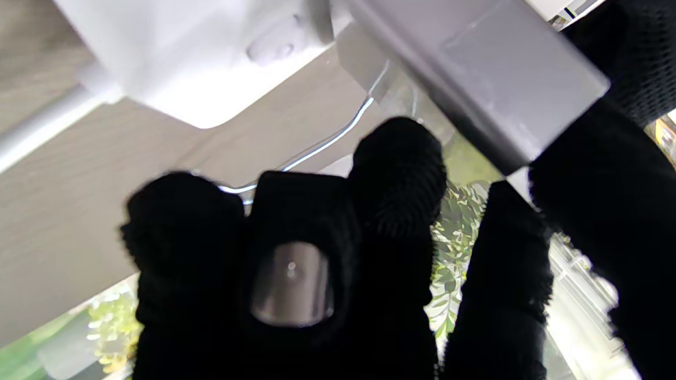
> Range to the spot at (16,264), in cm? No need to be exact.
It's about 20cm away.
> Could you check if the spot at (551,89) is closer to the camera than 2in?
No.
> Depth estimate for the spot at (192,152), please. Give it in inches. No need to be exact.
About 8in.
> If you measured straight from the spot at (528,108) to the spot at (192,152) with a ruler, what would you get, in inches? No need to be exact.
Straight line: 7in.
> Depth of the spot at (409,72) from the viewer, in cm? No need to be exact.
The depth is 8cm.
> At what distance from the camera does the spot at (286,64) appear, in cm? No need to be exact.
Approximately 11cm.
